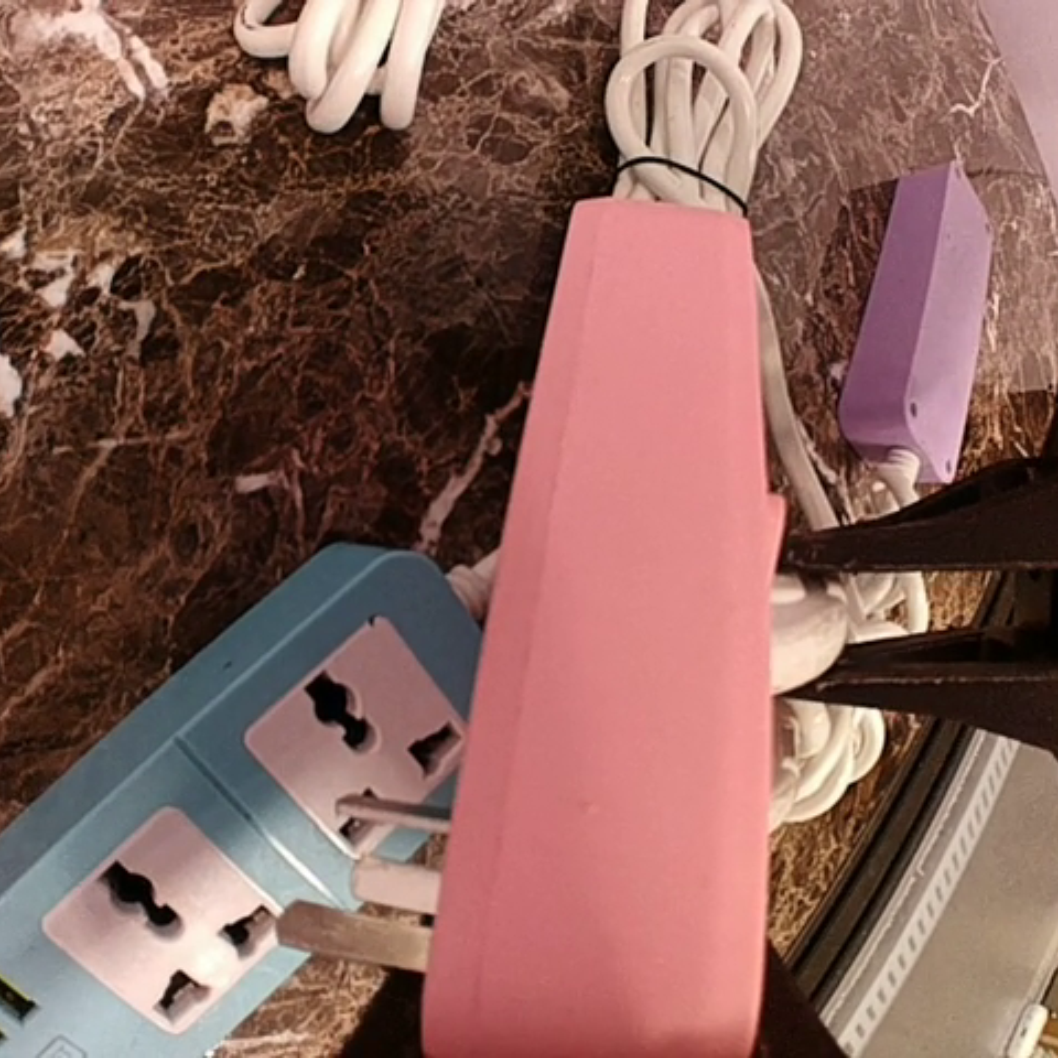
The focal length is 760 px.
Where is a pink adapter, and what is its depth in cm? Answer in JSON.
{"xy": [605, 880], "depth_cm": 6.2}
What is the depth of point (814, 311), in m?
0.26
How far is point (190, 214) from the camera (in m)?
0.13
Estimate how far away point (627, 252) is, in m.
0.11
